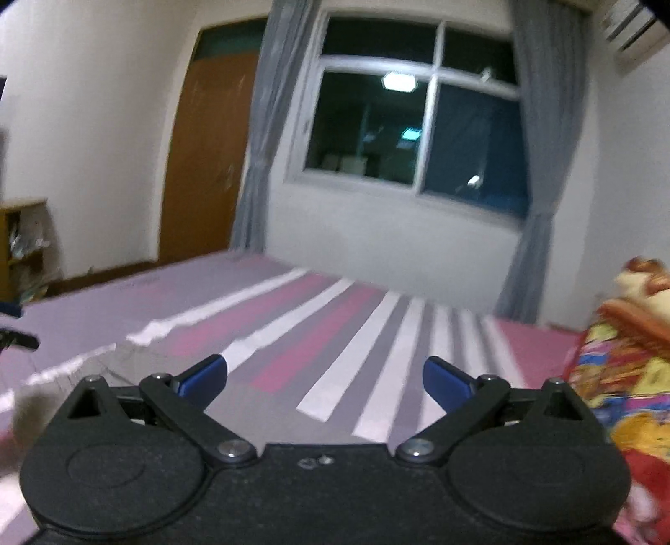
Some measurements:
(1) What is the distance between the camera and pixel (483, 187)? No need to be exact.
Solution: 1.7 m
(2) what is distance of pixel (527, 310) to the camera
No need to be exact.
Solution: 1.5 m
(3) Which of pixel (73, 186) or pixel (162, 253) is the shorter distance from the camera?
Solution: Pixel (73, 186)
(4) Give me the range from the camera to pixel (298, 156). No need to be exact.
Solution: 1.9 m
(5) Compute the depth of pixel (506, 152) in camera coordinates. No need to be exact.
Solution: 1.6 m
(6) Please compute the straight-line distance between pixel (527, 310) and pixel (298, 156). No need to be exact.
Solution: 1.7 m
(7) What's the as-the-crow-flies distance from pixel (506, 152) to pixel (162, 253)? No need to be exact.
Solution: 2.7 m
